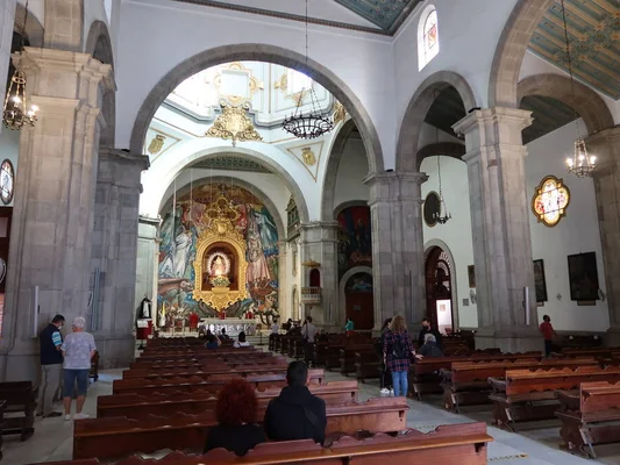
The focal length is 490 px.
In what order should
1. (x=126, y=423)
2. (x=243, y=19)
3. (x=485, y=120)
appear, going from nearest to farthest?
(x=126, y=423) → (x=485, y=120) → (x=243, y=19)

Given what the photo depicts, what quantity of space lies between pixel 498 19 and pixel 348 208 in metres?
13.6

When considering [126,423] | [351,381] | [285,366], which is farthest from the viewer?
[285,366]

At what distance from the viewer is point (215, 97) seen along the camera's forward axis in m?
22.5

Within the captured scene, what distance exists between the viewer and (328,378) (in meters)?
10.3

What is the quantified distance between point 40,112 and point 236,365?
15.4 ft

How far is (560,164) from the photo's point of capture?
13715mm

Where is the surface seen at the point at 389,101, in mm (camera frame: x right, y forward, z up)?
(2370, 14584, 3915)

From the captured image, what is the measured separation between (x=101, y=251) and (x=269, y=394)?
27.8 feet

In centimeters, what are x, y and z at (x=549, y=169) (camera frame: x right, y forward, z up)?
(703, 1415, 186)

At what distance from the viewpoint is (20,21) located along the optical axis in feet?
25.0

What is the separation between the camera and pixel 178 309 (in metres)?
26.1

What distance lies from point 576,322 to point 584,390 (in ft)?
32.6

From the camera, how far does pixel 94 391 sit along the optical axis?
27.8 ft

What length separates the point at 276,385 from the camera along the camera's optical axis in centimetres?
547

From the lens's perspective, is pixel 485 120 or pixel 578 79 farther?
pixel 578 79

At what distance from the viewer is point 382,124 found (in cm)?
1438

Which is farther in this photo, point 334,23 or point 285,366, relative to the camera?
point 334,23

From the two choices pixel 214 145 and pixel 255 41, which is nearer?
pixel 255 41

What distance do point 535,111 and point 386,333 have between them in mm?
9940

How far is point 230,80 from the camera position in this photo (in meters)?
22.7

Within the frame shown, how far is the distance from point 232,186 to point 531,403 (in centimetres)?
2428

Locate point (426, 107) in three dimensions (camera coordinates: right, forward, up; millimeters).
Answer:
(3238, 13526, 3478)
